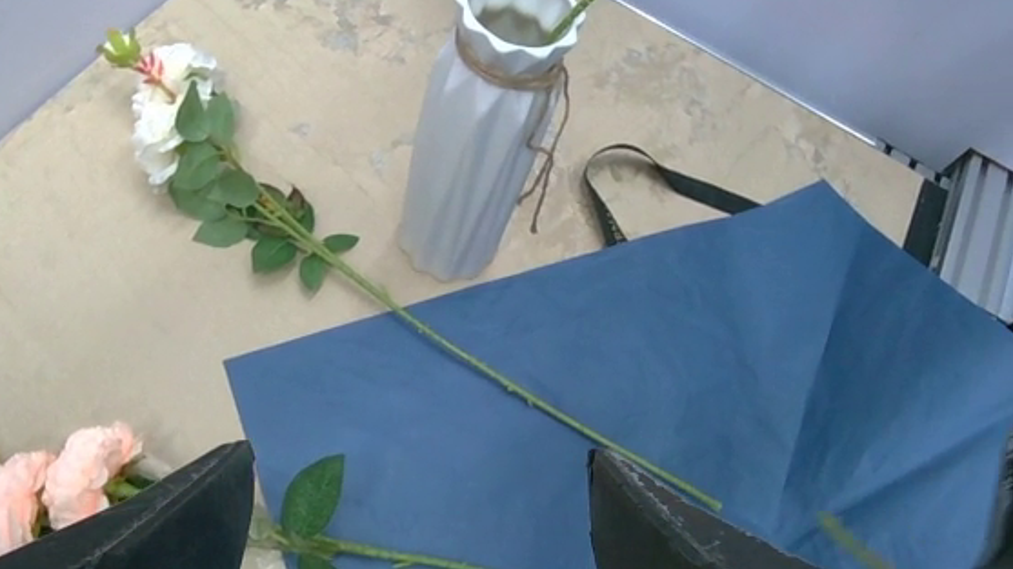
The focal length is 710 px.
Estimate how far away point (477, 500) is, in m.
0.503
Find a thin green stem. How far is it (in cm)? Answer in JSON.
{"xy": [273, 213], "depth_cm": 54.6}
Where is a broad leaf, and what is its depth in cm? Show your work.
Location: (313, 491)
Opposite edges: (304, 536), (319, 461)
Apparent size = √((319 − 304)² + (536 − 461)²) = 76 px
Real size ≈ 4.3 cm
Distance = focal length × real size ÷ apparent size = 710 × 4.3 ÷ 76 = 40.2 cm
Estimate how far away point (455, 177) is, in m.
0.453
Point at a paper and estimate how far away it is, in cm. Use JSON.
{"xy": [766, 349], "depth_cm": 58.9}
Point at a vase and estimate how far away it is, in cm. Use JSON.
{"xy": [495, 89], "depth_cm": 38.7}
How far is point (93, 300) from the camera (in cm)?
51.4
